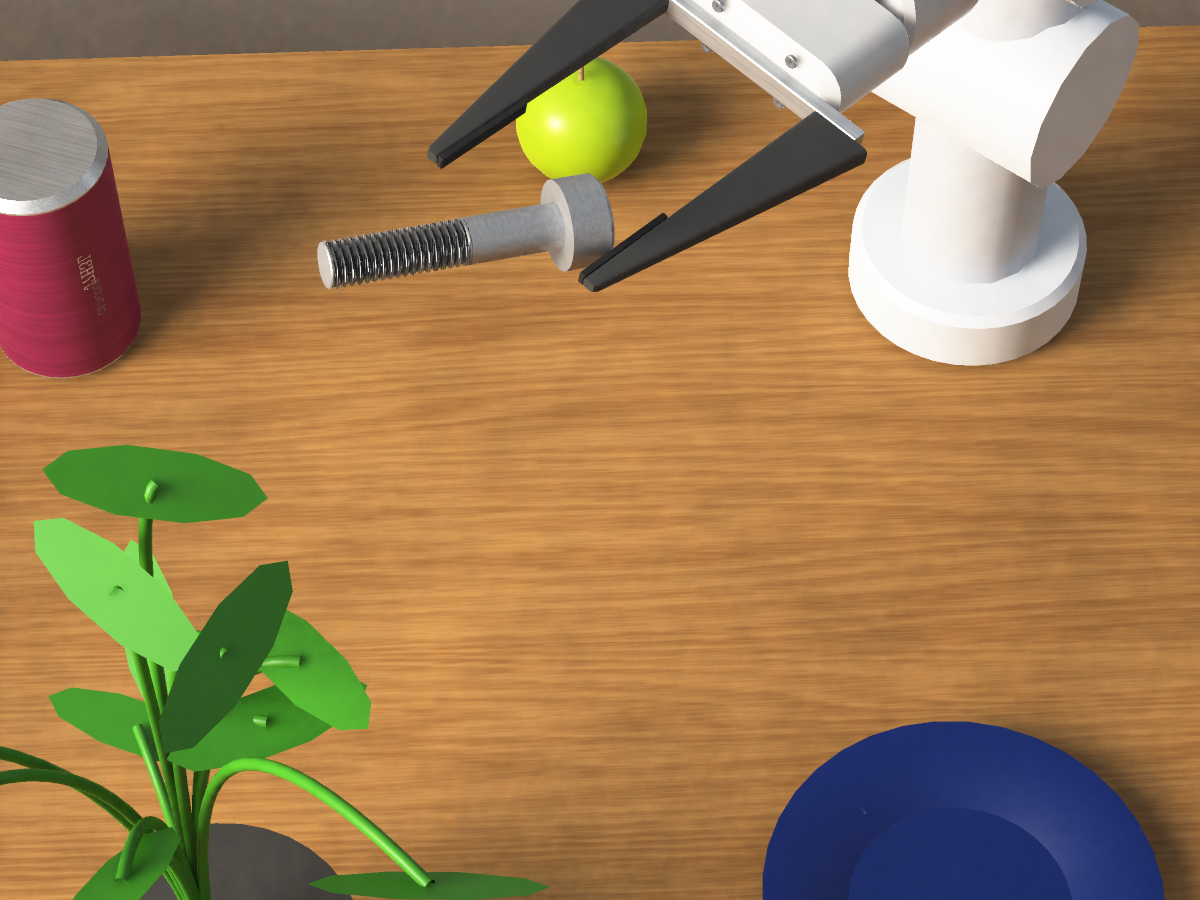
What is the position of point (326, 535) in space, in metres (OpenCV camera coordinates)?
(-0.119, 0.037, 1.308)

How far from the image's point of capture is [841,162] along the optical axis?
1011 mm

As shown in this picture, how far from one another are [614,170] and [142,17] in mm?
468

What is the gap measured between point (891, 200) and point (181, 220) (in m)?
0.333

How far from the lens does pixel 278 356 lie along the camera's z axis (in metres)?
1.366

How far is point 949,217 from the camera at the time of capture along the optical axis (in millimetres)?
1315

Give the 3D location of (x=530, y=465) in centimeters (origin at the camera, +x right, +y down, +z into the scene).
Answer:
(-3.1, 0.7, 133.0)

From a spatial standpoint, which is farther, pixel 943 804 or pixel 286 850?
pixel 943 804

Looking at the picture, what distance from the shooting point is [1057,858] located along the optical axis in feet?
3.971

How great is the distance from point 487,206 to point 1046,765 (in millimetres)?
390

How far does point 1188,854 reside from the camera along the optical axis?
1216 millimetres

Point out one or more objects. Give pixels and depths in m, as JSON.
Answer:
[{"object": "bolt", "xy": [482, 238], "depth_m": 0.962}]

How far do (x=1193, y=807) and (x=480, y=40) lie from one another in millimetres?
750

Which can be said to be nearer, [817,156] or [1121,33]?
[817,156]

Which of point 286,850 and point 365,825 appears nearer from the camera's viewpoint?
point 365,825

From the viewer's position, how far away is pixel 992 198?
129.8 centimetres

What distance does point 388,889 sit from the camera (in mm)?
815

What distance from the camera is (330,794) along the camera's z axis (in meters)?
0.844
